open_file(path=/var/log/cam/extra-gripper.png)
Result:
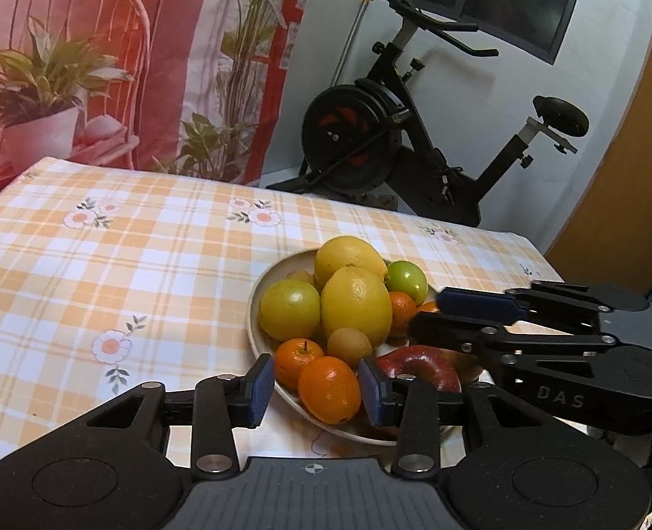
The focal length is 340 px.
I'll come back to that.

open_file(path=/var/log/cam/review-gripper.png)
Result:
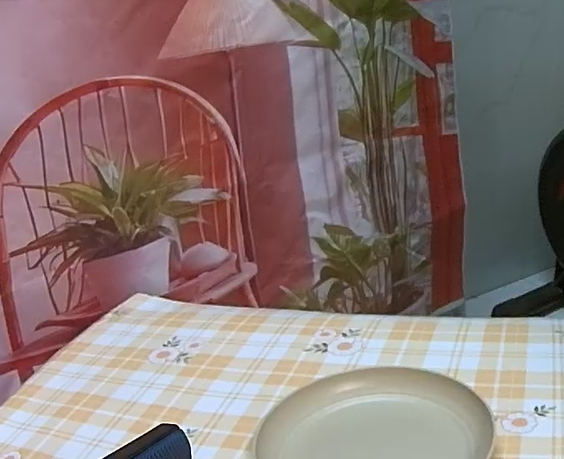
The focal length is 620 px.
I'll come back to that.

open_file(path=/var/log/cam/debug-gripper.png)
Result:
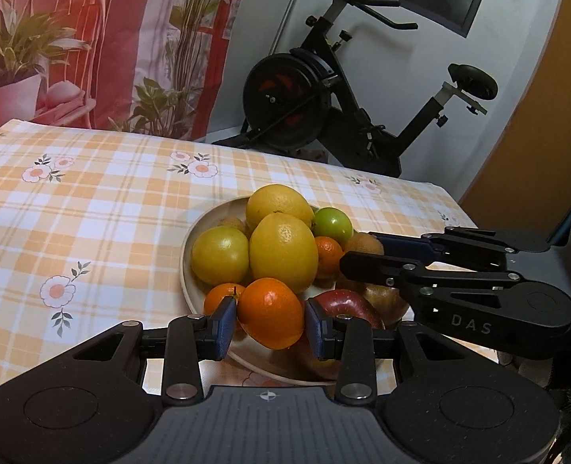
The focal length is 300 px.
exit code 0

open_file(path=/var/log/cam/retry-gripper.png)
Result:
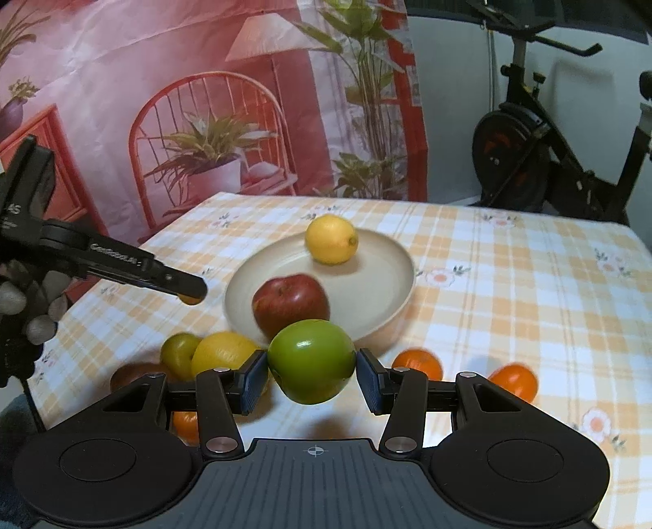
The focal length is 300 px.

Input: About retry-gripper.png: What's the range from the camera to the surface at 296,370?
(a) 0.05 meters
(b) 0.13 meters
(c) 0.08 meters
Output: b
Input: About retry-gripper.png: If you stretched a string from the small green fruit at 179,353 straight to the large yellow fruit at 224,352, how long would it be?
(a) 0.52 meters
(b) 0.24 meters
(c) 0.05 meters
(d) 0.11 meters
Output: c
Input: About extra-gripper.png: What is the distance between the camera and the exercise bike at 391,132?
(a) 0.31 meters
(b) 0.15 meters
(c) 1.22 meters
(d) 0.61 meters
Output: c
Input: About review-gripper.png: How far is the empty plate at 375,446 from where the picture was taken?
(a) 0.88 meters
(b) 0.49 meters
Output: b
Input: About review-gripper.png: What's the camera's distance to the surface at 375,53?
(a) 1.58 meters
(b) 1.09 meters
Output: b
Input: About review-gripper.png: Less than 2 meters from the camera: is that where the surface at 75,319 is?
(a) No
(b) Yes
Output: b
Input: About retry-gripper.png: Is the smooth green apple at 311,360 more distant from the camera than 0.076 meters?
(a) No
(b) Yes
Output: b
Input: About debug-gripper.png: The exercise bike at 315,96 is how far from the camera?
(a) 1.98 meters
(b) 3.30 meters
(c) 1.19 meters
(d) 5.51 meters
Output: c
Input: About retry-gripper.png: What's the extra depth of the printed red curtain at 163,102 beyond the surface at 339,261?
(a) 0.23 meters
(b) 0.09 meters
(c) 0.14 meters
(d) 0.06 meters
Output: a
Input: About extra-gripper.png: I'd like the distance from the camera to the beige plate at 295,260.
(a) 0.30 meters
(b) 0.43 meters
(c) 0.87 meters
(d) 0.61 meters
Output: a
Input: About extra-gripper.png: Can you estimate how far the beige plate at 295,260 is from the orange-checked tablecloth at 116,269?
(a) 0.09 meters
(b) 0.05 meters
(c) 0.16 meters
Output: c
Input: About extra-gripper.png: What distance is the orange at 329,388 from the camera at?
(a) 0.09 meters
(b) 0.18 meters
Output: b
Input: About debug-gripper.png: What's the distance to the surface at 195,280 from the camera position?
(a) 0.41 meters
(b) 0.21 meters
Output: b
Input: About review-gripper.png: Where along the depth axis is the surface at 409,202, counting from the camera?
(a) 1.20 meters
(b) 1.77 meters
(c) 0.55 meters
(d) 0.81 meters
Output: a
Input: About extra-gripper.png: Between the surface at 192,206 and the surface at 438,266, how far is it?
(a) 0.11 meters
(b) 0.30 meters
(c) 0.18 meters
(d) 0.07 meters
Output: b
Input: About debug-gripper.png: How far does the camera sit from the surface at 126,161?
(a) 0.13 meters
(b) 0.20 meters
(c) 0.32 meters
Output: c
